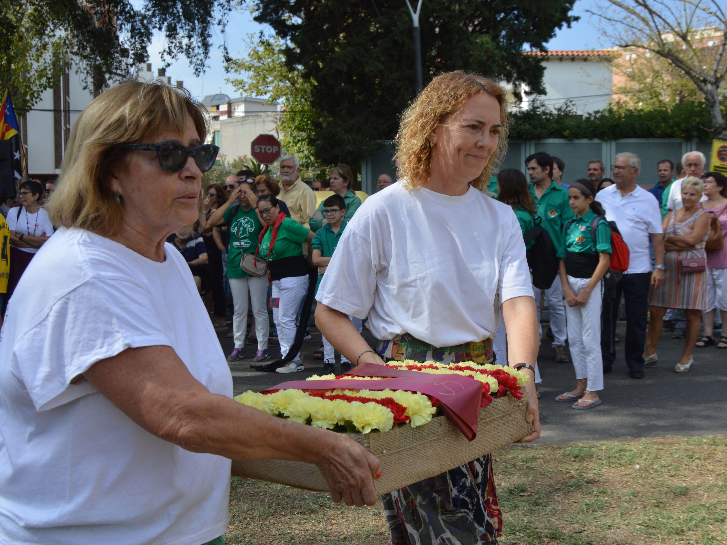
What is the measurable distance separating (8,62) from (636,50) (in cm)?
2650

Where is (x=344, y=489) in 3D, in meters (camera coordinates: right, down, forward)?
(-0.04, 0.48, 1.54)

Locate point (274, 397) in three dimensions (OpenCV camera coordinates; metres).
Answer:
(-0.22, 0.31, 1.74)

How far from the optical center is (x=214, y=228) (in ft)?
34.1

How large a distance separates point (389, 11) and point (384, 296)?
68.6ft

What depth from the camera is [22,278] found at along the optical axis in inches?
60.4

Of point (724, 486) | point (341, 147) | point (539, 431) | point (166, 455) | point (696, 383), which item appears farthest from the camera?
point (341, 147)

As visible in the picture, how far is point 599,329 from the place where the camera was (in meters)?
6.44

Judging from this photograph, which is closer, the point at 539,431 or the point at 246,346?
the point at 539,431

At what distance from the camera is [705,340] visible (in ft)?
29.3

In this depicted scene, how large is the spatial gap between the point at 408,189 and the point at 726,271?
7.68 m

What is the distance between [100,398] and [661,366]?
7.53 metres

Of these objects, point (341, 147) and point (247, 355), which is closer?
point (247, 355)

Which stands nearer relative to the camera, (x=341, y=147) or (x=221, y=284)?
(x=221, y=284)

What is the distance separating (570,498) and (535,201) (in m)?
4.37

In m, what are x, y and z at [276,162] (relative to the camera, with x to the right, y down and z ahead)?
(-4.08, -5.14, 32.77)

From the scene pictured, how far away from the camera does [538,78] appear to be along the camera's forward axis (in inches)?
934

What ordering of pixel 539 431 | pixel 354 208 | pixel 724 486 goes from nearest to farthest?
pixel 539 431
pixel 724 486
pixel 354 208

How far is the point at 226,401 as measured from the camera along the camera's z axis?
4.73ft

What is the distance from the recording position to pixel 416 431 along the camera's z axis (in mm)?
1724

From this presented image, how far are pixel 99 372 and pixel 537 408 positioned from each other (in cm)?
124

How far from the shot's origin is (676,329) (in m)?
9.59

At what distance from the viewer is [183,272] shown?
6.09 ft
